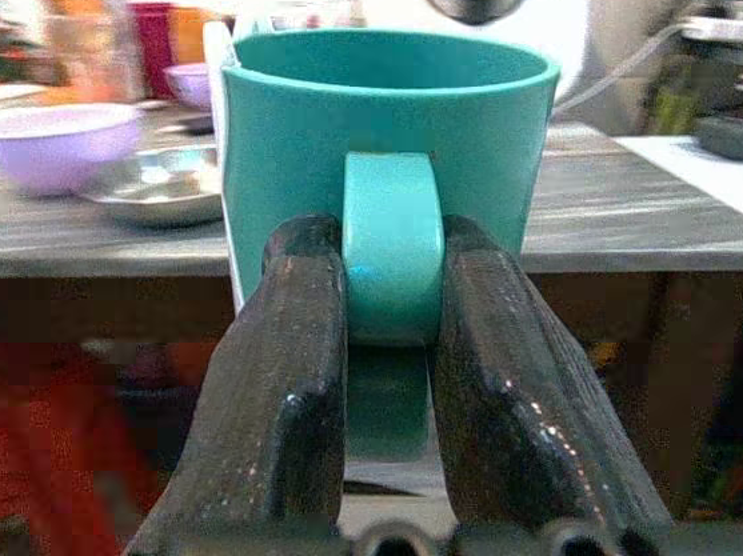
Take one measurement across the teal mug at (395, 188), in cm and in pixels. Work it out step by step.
Real size ≈ 6.5 cm
Opposite edges: (224, 180), (530, 196)
Apparent size = √((530 - 224)² + (196 - 180)²) = 306 px
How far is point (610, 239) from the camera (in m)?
0.379
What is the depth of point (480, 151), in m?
0.095
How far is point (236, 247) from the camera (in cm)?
12.1
